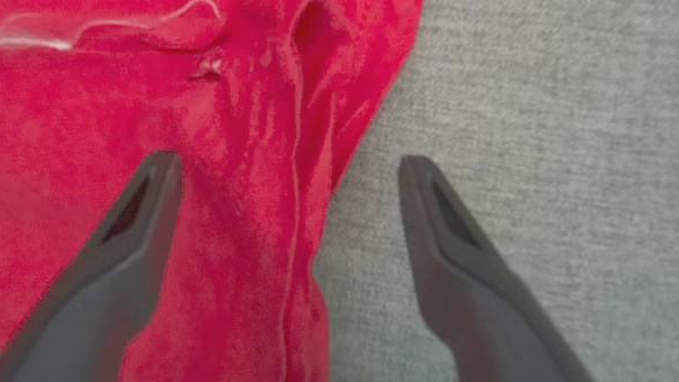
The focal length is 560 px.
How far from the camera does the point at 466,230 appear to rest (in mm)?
90

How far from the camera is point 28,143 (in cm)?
12.6

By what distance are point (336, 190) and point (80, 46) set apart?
0.07 metres

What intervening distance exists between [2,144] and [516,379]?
0.12 m

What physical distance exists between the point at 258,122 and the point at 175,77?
2.4cm

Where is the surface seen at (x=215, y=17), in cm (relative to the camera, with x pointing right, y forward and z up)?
(-2.8, 12.0, 3.9)

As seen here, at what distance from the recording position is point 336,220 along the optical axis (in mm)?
126

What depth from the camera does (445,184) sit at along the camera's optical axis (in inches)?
3.85

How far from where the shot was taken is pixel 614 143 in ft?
0.41

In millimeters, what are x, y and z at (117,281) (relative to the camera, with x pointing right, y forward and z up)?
(-31, 76, -13)

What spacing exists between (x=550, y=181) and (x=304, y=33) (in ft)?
0.20

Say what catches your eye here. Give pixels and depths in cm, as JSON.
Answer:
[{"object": "small pucker", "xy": [297, 39], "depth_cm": 11.6}, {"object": "thin white strip", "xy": [34, 41], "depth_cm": 12.3}]

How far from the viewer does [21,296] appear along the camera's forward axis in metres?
0.13

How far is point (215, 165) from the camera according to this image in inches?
4.67

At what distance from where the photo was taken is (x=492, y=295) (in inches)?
3.16
